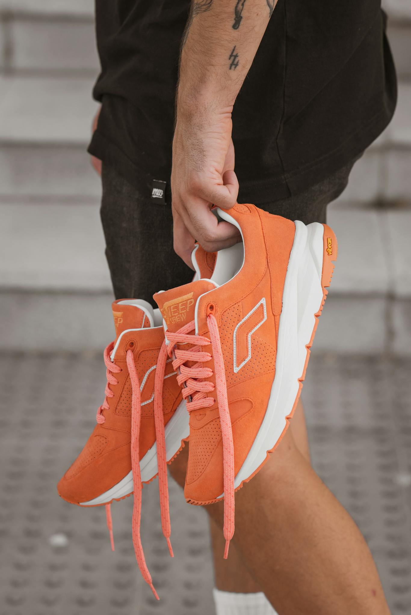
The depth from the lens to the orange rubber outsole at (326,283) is 91.4 centimeters.
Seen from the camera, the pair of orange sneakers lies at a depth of 86.7 centimeters.
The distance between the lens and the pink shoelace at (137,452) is 91.6 centimeters.
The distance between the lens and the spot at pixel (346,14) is 87.8 centimeters.
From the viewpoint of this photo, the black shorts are 95.7 centimeters away.
